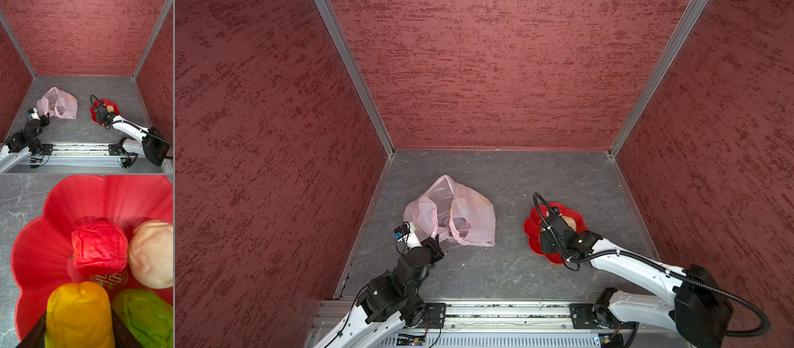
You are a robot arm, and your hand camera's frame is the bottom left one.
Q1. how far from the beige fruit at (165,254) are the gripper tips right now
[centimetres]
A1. 10.1

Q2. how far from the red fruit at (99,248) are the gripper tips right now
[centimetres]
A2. 6.5

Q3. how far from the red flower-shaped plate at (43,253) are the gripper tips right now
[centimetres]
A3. 8.5

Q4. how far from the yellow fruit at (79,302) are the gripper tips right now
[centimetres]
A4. 3.1

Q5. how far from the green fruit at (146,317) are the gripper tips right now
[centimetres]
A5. 6.5

